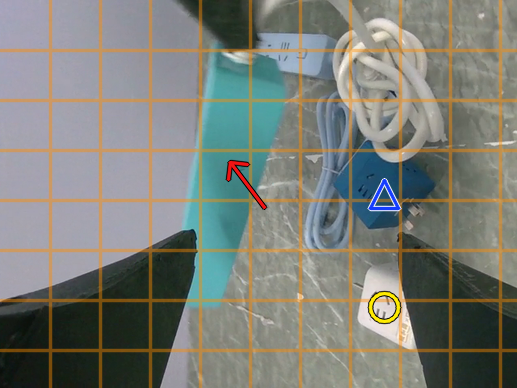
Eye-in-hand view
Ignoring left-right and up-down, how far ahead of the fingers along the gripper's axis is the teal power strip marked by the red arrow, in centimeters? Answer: 2.9 cm
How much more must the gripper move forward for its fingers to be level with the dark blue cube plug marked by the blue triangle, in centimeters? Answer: 11.2 cm
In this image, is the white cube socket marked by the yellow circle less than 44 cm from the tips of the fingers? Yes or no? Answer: Yes
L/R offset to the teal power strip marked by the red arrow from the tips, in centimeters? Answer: Left: 3.0 cm
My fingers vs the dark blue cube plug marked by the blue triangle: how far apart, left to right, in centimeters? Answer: Right: 6.9 cm
